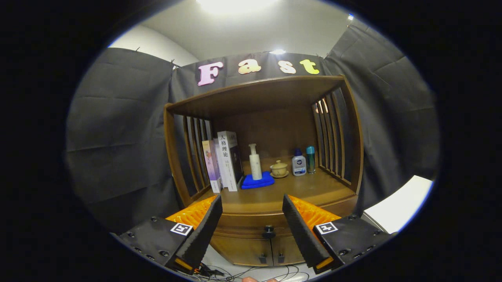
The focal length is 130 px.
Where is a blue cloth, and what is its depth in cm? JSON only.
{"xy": [250, 183], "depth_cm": 48.0}
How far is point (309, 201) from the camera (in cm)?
30.5
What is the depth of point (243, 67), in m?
1.051
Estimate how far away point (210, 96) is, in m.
0.310
